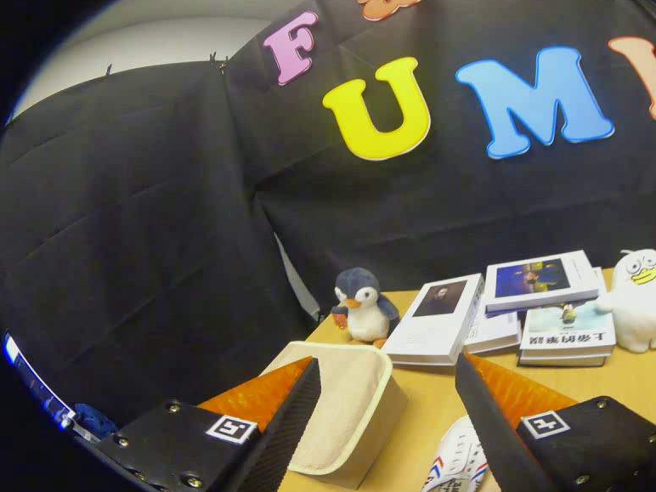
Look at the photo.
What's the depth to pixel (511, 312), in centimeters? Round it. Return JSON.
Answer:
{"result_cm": 45}
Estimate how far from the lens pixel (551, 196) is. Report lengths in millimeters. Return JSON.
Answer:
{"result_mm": 545}
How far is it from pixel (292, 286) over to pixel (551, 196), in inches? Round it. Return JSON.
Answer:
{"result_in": 50}
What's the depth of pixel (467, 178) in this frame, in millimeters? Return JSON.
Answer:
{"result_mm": 674}
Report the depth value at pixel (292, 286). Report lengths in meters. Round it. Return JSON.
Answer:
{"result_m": 1.47}
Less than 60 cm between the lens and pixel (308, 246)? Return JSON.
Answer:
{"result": false}
